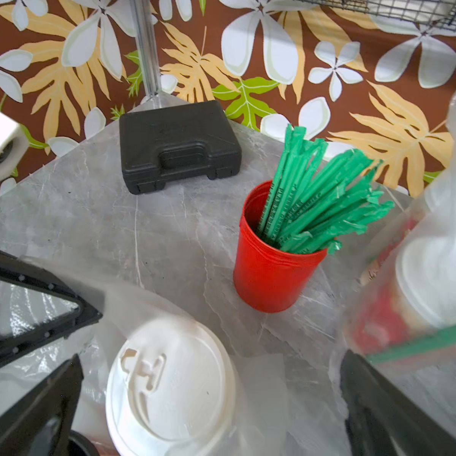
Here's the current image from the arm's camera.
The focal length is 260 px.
Input: The white lid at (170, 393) to the left of the fingertips?
Output: yep
Input: Which way in the image should the gripper move, vertically, to back off from the white lid? Reply with up or down.
Output: up
Input: Can you tell me whether moving the gripper 0.08 meters forward would bring its fingertips beyond the white lid?
Output: yep
